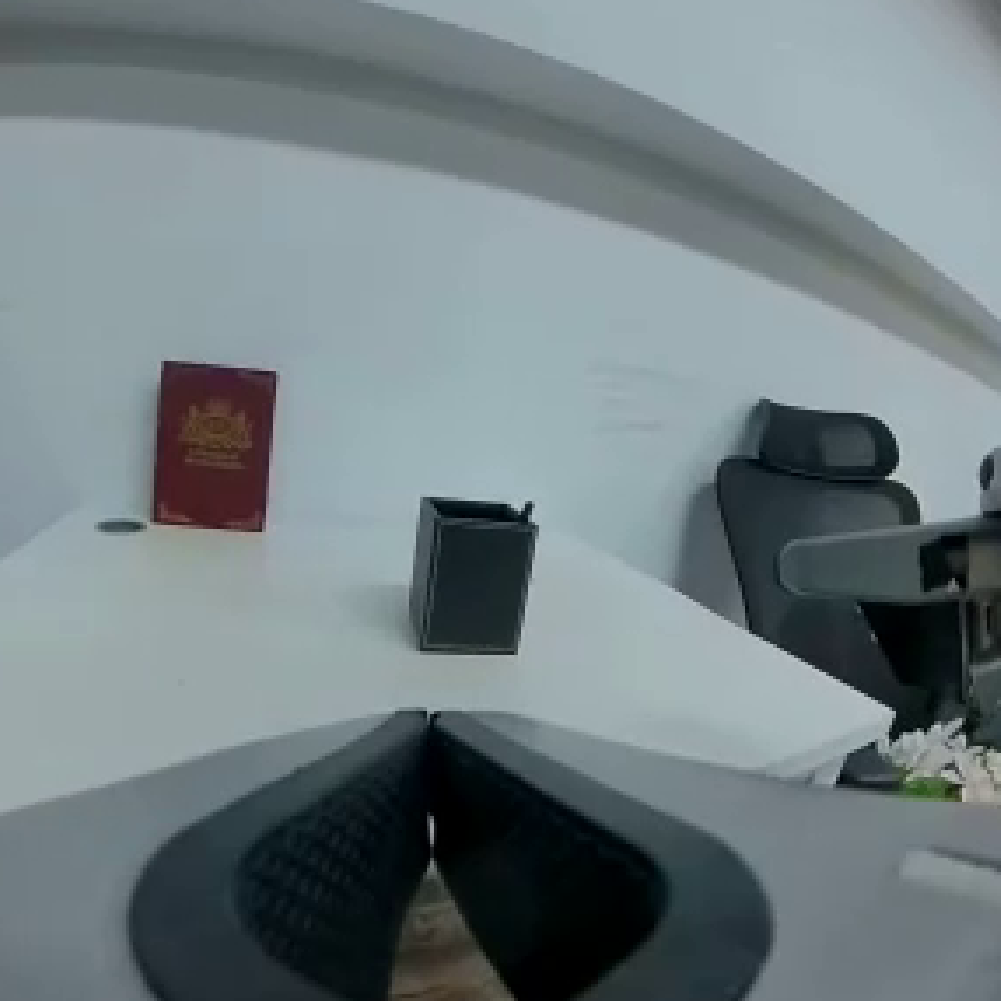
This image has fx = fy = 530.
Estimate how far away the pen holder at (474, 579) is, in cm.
43.6
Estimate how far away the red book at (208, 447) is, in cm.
72.6
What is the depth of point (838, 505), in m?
0.906
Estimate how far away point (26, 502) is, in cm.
66.4
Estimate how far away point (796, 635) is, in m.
0.821
